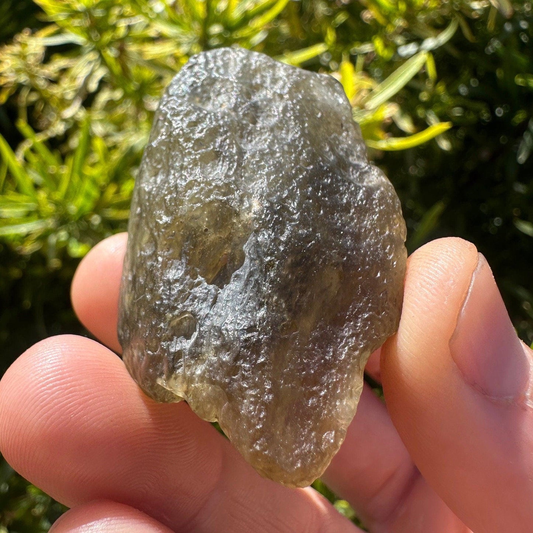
What's the difference between how far point (139,123) is and how far the raw mineral specimen located at (259,259) is from the camera?
Approximately 0.037 meters.
Looking at this photo, what's the depth of point (384,308)?
Depth: 0.092 meters.
What is the distance between the camera and point (281,367)?
0.089 meters or so.
Judging from the image, how far is the raw mineral specimen located at (259,259) from point (261,455)?
roughly 0.021 meters
How far is point (261,455) from me, looking through this camera?
About 0.087 meters.
